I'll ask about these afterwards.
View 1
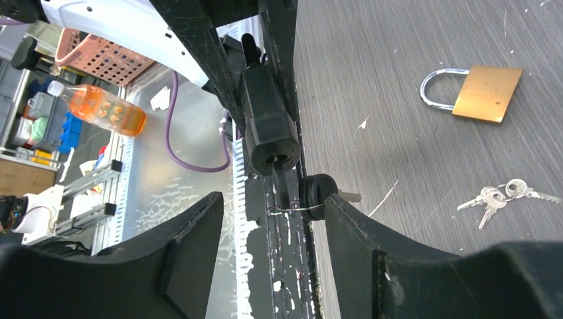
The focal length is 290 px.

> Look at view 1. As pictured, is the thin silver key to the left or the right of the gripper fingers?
right
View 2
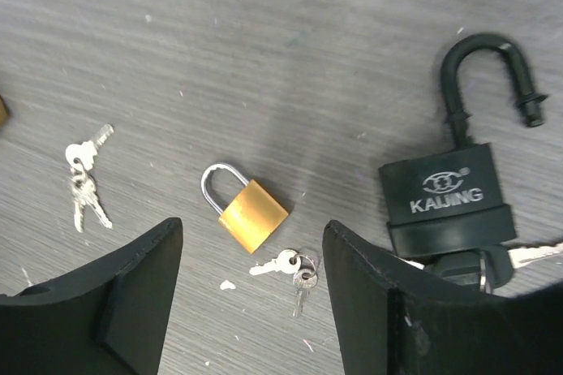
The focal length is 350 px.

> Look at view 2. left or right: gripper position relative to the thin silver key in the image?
right
